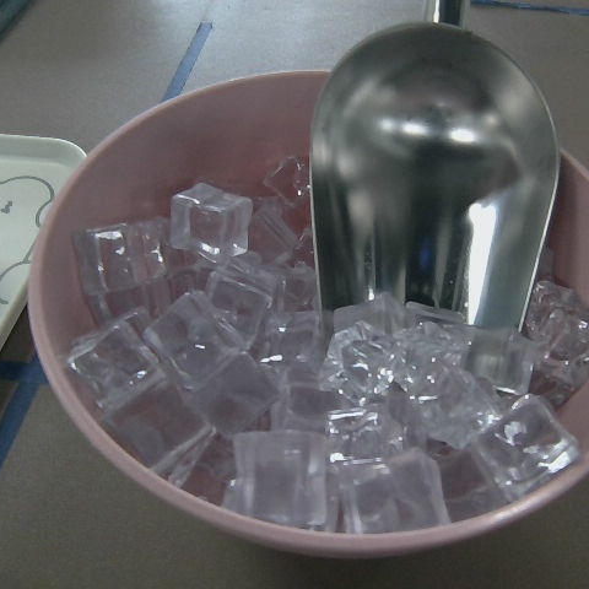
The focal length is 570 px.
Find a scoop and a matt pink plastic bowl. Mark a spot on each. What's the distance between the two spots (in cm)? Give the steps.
Scoop: pixel (436, 158), depth: about 21.8 cm
Matt pink plastic bowl: pixel (223, 134), depth: about 25.5 cm
Difference across the image: about 9.2 cm
Depth difference = 25.5 - 21.8 = 3.7 cm
Total distance = sqrt(difference across the image^2 + depth difference^2) = sqrt(9.2^2 + 3.7^2) = 9.9 cm
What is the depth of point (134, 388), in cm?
18.3
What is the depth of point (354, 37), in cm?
45.3
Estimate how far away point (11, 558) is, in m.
0.217
